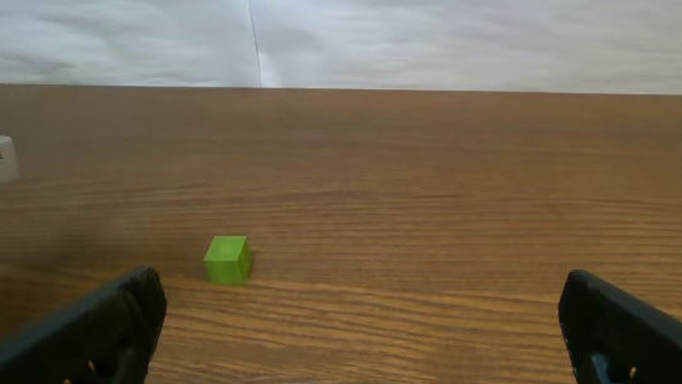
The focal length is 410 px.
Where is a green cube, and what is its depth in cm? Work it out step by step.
Position in the image: (227, 259)
Edge pixels: (204, 260), (251, 260)
Span in pixels = 251 - 204 = 47 px
Real span ~ 3.6 cm
Depth = focal length * real span / span in pixels = 410 * 3.6 / 47 = 31.4 cm
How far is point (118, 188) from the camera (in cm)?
43.5
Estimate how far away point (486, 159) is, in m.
0.457
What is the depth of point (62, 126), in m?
0.560
